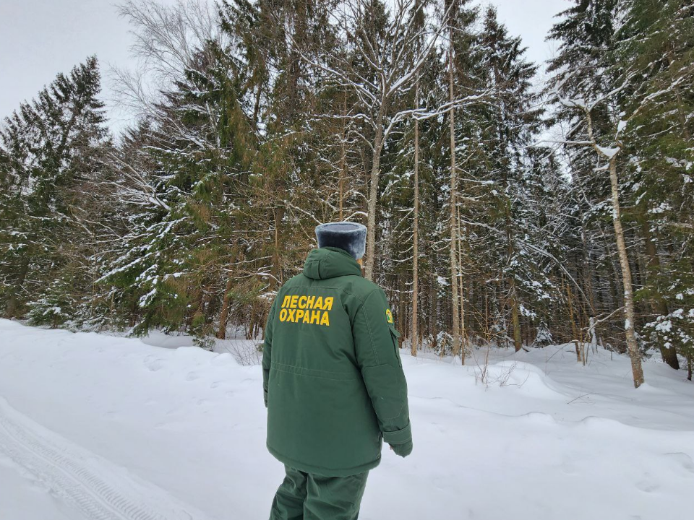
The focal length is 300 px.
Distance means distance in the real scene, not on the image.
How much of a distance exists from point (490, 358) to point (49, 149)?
85.7 feet

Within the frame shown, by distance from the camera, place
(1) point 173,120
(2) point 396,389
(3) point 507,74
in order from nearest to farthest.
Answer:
(2) point 396,389
(1) point 173,120
(3) point 507,74

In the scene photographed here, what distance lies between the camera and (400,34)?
7.57m

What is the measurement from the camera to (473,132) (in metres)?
11.0

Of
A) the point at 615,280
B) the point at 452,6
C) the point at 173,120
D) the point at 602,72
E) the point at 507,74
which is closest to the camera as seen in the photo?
the point at 452,6

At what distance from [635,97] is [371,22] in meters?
7.92

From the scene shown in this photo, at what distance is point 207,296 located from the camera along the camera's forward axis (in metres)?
11.3

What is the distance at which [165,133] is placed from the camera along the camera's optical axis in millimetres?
10688

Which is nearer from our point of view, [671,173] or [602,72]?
[671,173]

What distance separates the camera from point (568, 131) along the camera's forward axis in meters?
8.33

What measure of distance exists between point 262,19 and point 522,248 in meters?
13.1

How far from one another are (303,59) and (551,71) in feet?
24.3

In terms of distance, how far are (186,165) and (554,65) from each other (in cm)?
1264

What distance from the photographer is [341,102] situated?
8.81m

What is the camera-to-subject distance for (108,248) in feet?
37.8

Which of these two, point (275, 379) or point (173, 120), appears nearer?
point (275, 379)

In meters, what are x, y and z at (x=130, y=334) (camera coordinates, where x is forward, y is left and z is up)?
(10.04, 7.29, -2.50)

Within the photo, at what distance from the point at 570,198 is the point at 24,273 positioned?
2869 cm

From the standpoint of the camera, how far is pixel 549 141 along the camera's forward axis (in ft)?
24.6

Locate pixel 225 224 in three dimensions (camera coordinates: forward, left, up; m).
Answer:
(10.07, 4.09, 1.18)

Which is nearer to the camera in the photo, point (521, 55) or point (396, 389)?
point (396, 389)

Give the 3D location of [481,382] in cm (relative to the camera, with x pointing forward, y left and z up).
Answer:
(486, -218, -200)

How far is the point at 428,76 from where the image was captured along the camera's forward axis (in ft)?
33.2
